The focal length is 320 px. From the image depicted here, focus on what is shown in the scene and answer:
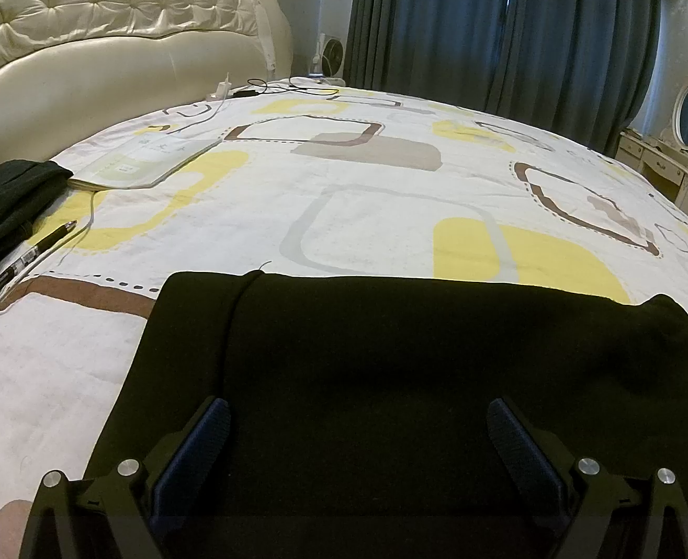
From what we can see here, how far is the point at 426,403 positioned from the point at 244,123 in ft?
1.985

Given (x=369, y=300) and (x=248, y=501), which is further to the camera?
(x=369, y=300)

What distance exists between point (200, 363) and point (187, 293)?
0.035 metres

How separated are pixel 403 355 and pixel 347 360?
0.067ft

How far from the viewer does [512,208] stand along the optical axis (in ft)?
0.984

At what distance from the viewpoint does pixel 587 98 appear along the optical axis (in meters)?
1.994

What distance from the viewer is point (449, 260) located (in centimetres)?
20.7

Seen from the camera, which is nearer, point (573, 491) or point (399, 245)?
point (573, 491)

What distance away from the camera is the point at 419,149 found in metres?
0.439

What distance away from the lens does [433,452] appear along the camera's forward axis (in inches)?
3.59

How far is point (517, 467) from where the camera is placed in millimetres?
72

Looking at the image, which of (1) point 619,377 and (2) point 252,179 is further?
(2) point 252,179

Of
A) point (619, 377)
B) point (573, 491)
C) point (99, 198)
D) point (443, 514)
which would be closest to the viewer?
point (573, 491)

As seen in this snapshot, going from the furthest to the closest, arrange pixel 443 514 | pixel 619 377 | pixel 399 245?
pixel 399 245 → pixel 619 377 → pixel 443 514

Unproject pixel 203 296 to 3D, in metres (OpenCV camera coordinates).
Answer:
(-0.058, 0.006, 0.124)

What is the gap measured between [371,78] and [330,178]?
9.251 feet

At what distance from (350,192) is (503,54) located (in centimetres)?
297.1

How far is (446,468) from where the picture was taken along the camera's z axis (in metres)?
0.087

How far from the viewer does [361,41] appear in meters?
2.292

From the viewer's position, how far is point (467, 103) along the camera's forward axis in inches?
95.82

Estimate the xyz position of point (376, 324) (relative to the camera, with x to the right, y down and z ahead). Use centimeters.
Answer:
(1.2, 1.7, 11.7)

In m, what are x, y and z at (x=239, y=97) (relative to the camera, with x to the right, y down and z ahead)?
(-0.328, -0.572, 0.845)

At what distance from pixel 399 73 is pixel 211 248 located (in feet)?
9.685
